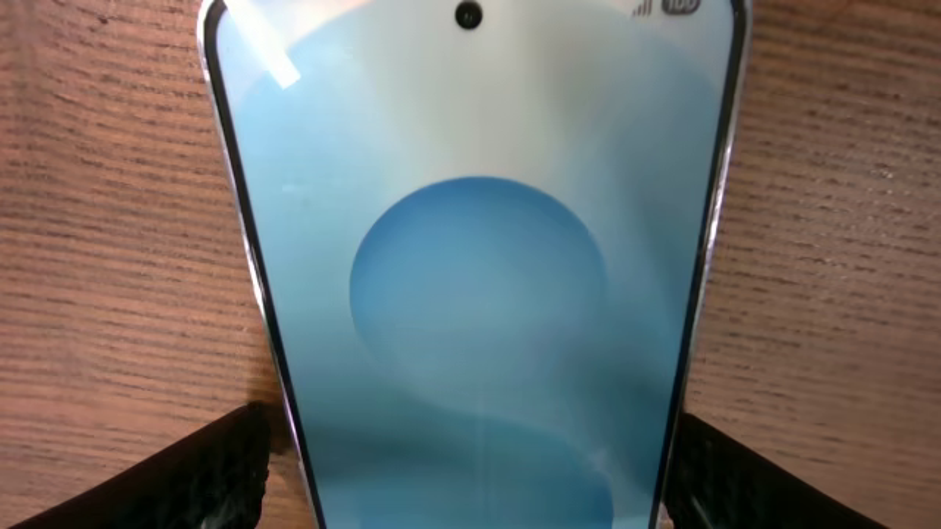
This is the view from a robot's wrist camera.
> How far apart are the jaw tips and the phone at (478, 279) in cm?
4 centimetres, roughly.
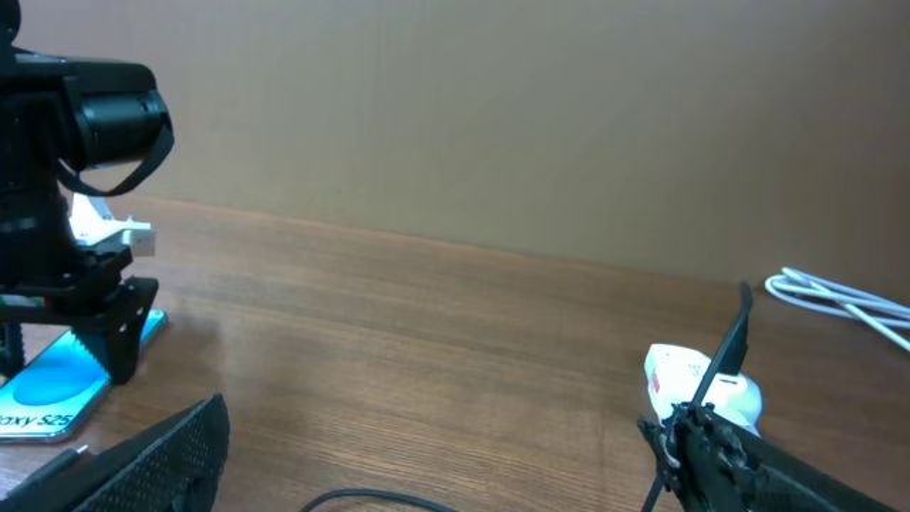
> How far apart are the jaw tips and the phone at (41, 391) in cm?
37 centimetres, roughly.
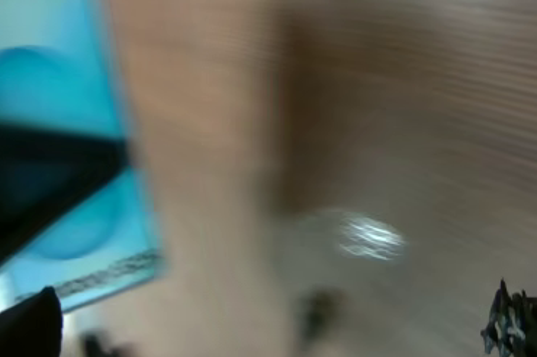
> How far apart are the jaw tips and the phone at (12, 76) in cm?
15 centimetres, roughly.
